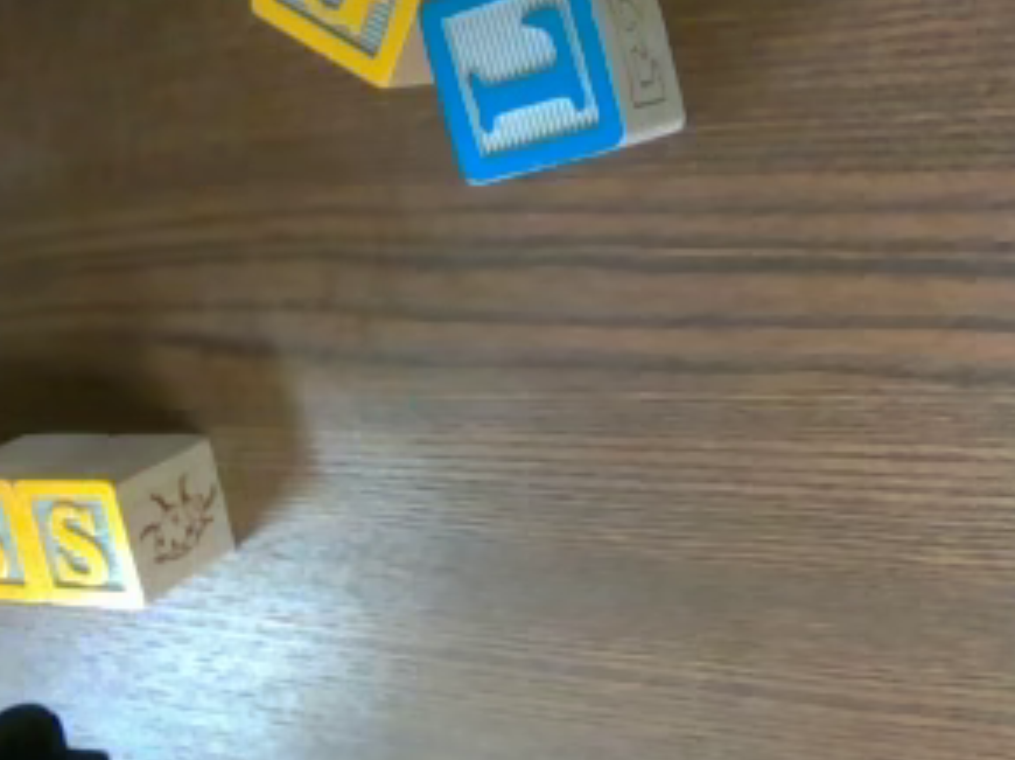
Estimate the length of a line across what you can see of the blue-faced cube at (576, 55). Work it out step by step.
Real size ≈ 3.9 cm
Edge pixels: (438, 93), (664, 32)
Size in pixels = √((664 − 438)² + (93 − 32)²) = 234 px
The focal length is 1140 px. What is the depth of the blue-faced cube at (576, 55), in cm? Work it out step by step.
Distance = focal length × real size ÷ size in pixels = 1140 × 3.9 ÷ 234 = 19.0 cm
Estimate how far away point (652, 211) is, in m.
0.211
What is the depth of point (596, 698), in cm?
24.7
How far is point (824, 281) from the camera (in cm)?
20.3
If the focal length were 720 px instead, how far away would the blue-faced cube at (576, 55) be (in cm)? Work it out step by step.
Distance = focal length × real size ÷ size in pixels = 720 × 3.9 ÷ 234 = 12.0 cm
